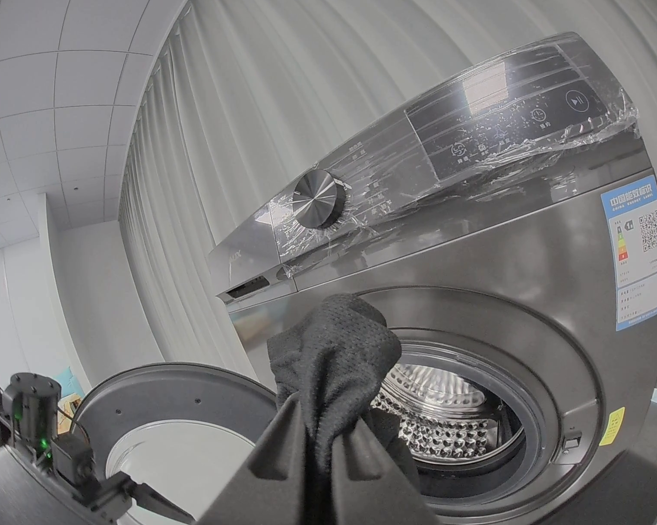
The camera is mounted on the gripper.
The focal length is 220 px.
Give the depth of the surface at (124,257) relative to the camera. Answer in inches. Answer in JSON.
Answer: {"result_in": 118.2}
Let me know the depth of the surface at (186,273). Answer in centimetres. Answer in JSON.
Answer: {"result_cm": 144.9}
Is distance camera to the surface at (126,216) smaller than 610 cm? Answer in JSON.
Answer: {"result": true}
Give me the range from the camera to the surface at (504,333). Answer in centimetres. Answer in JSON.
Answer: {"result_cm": 16.9}
